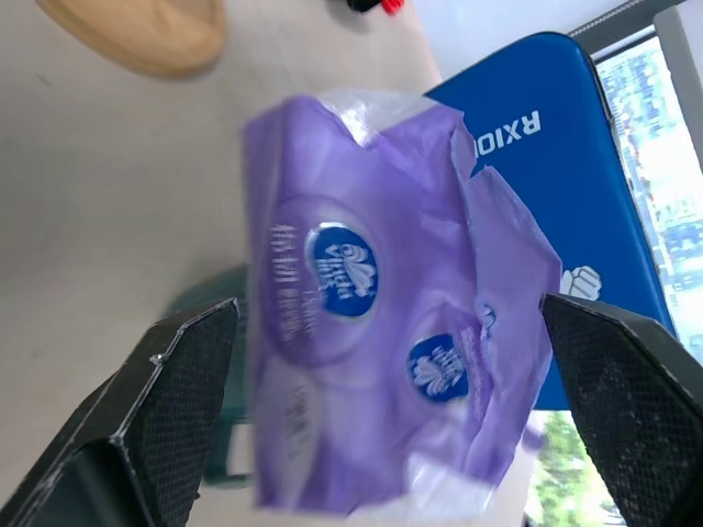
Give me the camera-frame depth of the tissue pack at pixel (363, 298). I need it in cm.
Roughly 12.8cm from the viewpoint.
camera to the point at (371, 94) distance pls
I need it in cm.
I'd say 13.7cm.
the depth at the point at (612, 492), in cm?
Maybe 7.6cm.
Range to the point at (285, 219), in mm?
110mm, roughly.
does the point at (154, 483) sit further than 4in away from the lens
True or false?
False
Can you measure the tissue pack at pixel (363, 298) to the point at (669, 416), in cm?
approx 7.9cm
